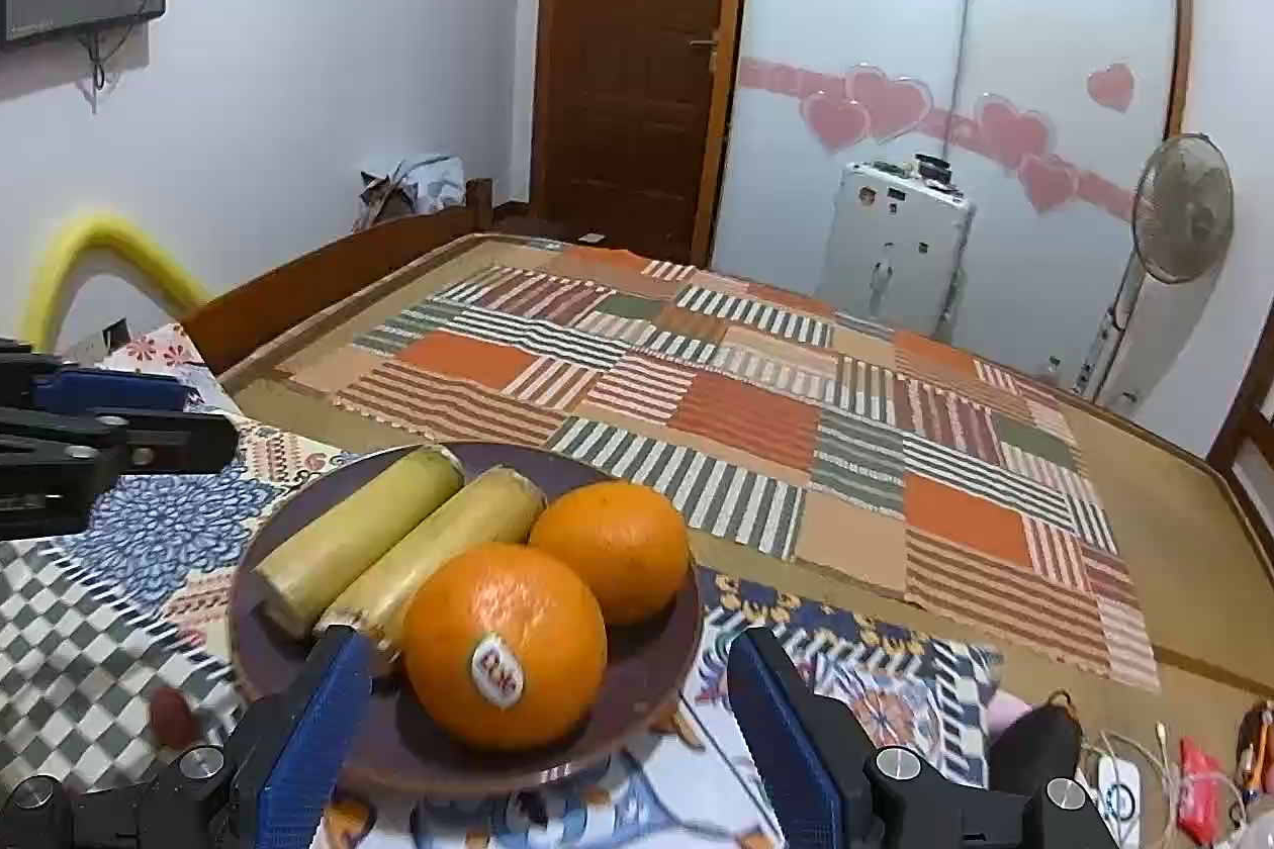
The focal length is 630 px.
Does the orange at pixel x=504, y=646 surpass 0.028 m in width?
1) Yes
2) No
1
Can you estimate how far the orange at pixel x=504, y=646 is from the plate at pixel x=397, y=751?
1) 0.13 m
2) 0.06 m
2
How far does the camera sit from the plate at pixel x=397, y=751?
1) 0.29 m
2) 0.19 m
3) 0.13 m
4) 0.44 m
2
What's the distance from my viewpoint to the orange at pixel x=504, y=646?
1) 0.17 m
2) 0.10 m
1
